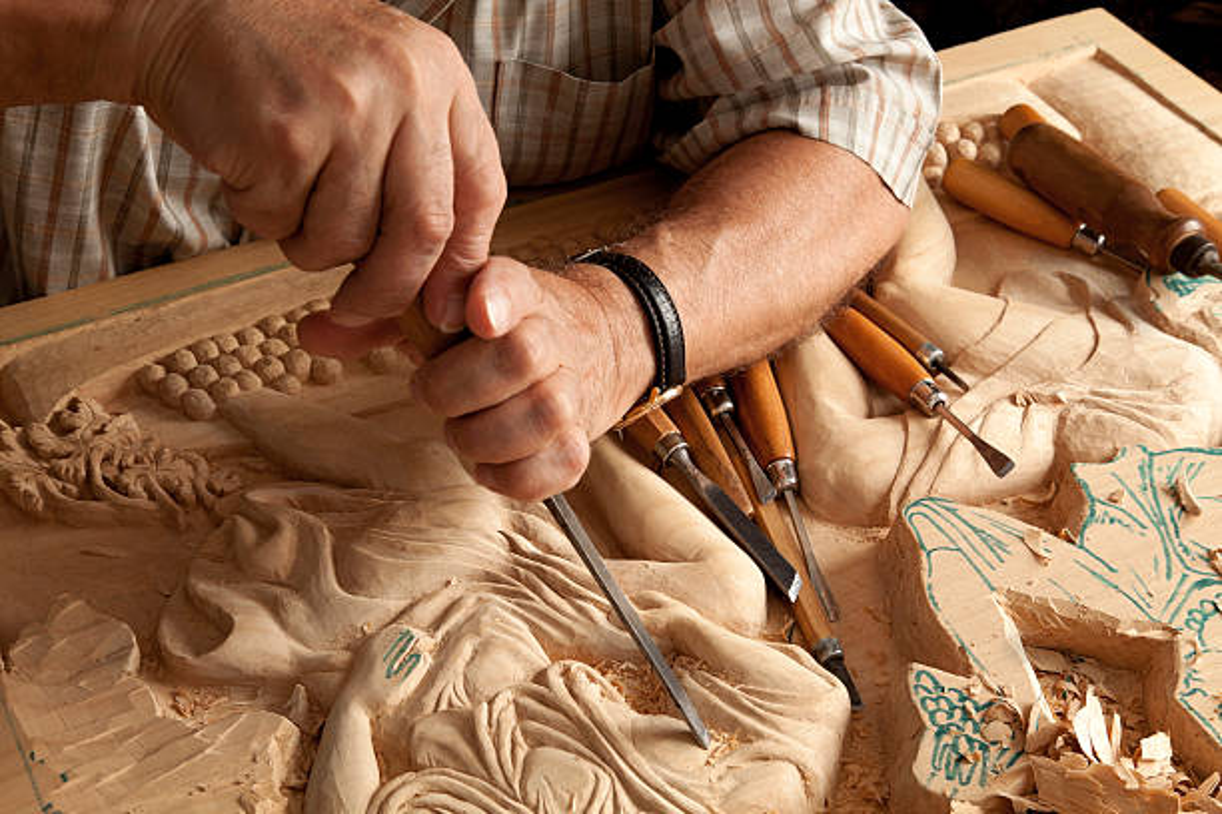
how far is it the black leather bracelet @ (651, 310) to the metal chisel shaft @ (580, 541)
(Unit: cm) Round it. about 14 centimeters
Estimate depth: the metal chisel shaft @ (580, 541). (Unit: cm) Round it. about 75 centimeters
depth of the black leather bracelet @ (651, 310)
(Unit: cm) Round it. about 84 centimeters
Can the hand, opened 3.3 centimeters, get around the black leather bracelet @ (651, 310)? yes
